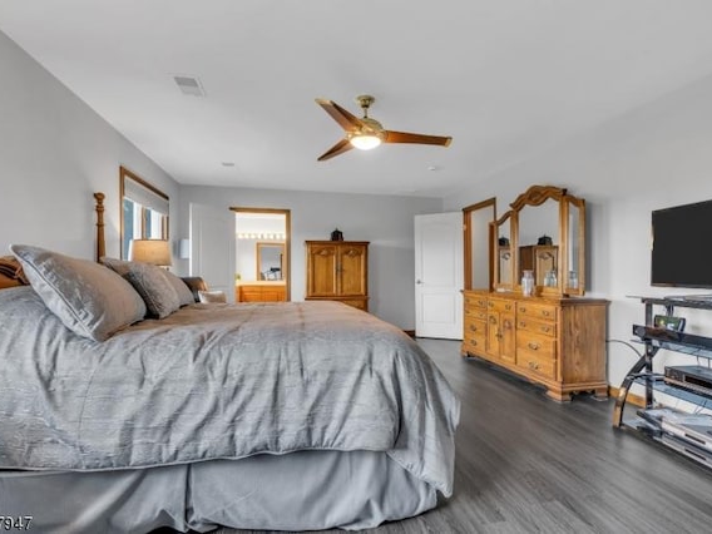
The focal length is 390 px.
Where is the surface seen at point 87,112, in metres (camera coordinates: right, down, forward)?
(-2.09, -1.21, 3.12)

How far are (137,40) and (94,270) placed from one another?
4.35 ft

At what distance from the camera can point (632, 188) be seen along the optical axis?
10.4 ft

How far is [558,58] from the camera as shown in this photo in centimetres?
236

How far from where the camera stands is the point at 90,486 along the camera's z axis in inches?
60.7

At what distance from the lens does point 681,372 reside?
234cm

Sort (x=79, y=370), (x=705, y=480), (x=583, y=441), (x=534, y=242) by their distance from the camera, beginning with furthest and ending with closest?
(x=534, y=242) → (x=583, y=441) → (x=705, y=480) → (x=79, y=370)

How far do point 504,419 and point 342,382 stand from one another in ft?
5.88

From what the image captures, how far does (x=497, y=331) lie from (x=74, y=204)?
3996 millimetres

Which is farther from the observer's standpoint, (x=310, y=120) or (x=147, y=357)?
(x=310, y=120)

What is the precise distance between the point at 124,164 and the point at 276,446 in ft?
11.4

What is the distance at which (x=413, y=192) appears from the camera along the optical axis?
6.42 metres

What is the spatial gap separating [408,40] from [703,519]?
2701 millimetres

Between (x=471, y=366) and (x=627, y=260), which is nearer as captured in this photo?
(x=627, y=260)

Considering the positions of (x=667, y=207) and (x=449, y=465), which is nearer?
(x=449, y=465)

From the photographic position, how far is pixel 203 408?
151 centimetres

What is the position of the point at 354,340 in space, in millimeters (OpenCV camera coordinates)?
(-7, 315, 1690)

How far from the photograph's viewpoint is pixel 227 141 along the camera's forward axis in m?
3.93

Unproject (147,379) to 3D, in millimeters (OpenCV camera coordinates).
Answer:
(-790, 426, 1513)

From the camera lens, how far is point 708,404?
2.38 meters

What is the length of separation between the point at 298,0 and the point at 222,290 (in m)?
4.38

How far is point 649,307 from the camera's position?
264cm

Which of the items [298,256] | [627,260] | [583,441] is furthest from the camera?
[298,256]
